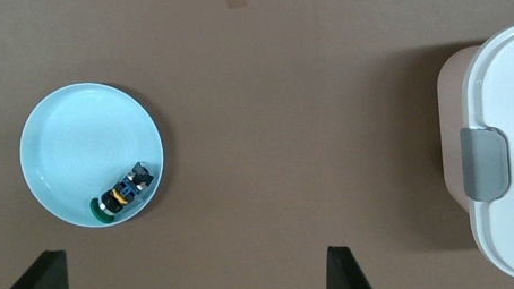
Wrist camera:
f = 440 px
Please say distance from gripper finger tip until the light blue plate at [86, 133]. 43.3 cm
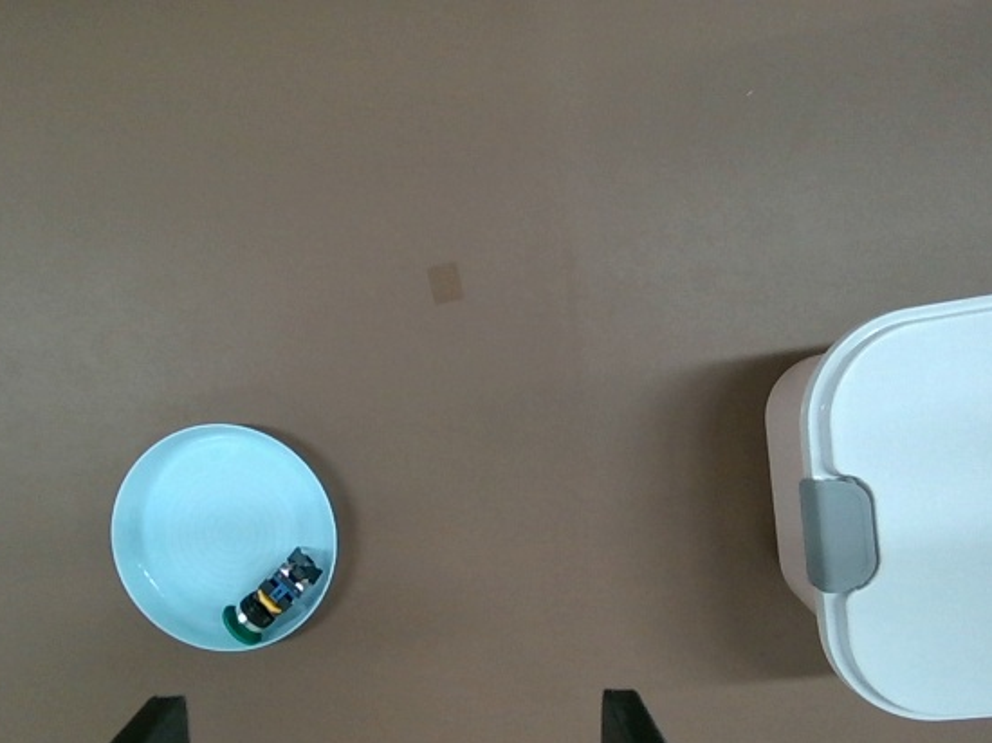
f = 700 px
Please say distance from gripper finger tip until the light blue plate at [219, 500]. 44.0 cm
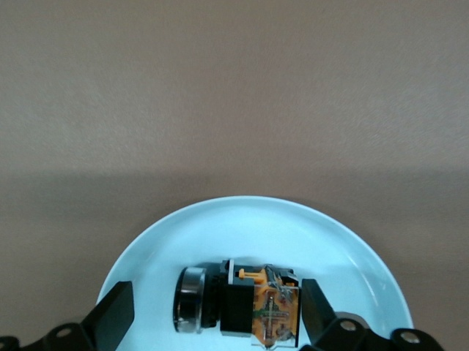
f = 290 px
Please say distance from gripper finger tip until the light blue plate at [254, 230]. 3.8 cm
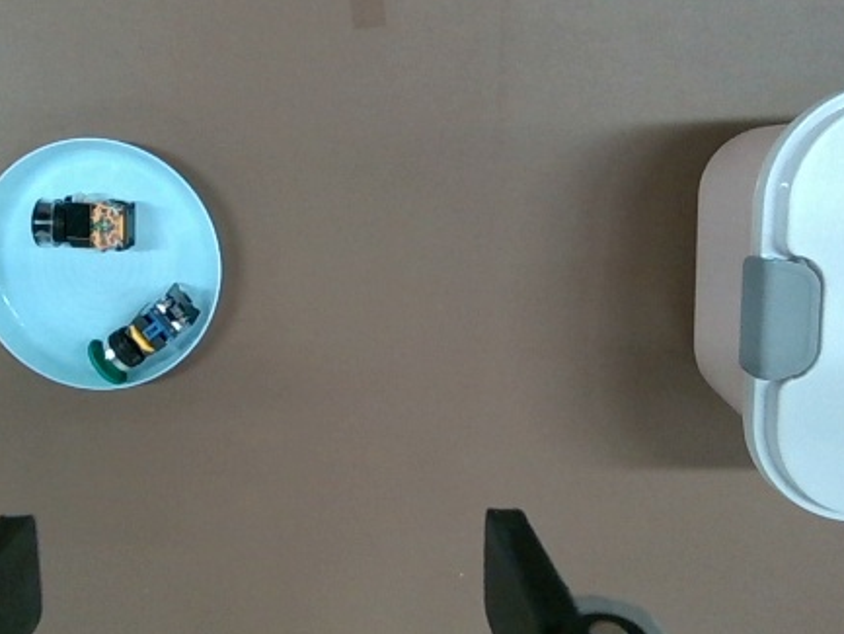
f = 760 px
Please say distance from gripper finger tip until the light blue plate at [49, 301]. 44.3 cm
